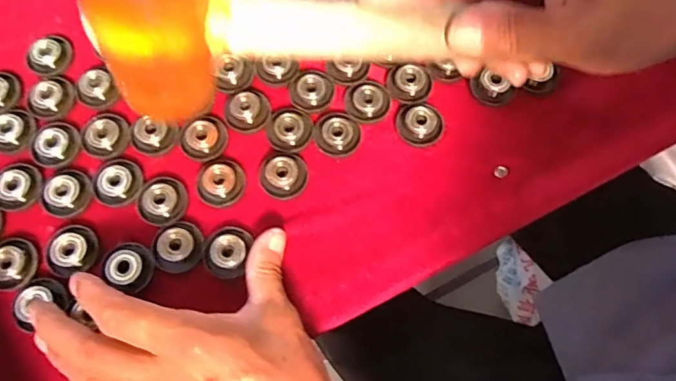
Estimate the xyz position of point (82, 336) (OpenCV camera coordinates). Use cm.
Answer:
(-13.3, 7.6, 26.1)

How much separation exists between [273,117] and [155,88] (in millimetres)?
117

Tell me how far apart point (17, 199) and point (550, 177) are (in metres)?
0.36

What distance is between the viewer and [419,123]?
34.5 centimetres

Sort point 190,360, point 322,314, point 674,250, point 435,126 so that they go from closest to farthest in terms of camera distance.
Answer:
point 190,360
point 322,314
point 435,126
point 674,250

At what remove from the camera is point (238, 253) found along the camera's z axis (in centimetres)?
31.6

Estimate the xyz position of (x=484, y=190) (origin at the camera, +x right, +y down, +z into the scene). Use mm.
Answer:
(100, 0, 342)

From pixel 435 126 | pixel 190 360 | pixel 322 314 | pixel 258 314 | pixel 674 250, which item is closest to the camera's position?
pixel 190 360

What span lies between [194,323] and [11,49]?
0.28 meters

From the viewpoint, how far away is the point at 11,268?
31.5 cm

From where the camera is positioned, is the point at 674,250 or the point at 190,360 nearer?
the point at 190,360

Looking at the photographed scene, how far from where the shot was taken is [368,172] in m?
0.34

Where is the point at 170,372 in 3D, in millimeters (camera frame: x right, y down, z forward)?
(-83, 90, 249)

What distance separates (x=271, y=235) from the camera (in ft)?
1.02

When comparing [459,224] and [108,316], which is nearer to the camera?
[108,316]

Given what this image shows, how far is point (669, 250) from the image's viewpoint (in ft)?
1.64

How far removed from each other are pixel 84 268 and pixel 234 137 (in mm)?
129

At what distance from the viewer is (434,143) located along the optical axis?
35.2 cm

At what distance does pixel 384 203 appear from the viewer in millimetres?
333

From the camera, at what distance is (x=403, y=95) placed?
359 mm

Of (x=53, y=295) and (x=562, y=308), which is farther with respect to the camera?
(x=562, y=308)

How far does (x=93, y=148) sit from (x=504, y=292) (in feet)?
2.56

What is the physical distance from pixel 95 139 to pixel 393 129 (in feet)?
0.68
